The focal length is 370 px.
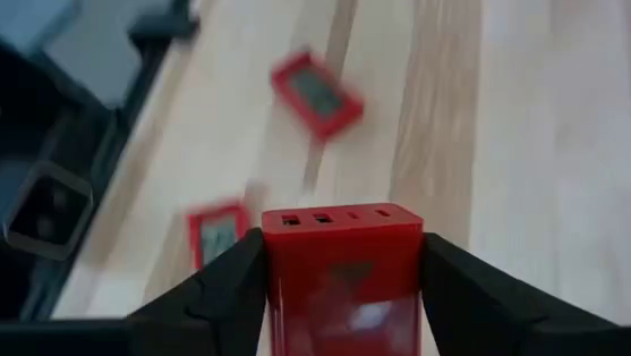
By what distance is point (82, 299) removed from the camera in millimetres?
218

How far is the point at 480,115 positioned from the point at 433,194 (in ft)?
0.21

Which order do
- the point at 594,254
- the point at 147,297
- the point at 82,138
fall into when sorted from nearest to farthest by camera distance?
1. the point at 594,254
2. the point at 147,297
3. the point at 82,138

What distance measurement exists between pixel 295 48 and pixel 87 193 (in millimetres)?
175

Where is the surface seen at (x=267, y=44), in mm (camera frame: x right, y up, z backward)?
(-37, 102, -283)

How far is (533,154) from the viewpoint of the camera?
0.22 m

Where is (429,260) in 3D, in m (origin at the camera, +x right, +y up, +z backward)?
(0.029, -0.021, -0.092)

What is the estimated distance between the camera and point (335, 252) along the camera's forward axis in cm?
9.5

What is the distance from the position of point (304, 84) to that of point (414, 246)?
0.17m

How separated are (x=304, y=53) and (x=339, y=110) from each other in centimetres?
5.2

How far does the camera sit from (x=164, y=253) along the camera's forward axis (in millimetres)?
223

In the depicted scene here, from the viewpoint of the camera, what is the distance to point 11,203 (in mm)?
187

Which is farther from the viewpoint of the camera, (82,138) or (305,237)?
(82,138)

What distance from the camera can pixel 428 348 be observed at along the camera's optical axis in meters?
0.18

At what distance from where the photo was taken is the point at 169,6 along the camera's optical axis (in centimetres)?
31.7

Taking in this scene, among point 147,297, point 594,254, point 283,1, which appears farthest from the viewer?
point 283,1

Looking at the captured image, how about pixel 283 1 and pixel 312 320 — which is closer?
pixel 312 320

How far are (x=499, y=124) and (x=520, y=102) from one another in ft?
0.07

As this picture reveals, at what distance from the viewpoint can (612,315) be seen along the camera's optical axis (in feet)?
0.58

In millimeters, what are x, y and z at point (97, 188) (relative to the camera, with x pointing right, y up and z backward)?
(-148, -7, -246)

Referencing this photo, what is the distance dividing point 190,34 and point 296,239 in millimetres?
258

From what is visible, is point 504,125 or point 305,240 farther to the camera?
point 504,125

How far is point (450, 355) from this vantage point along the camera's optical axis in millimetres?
83
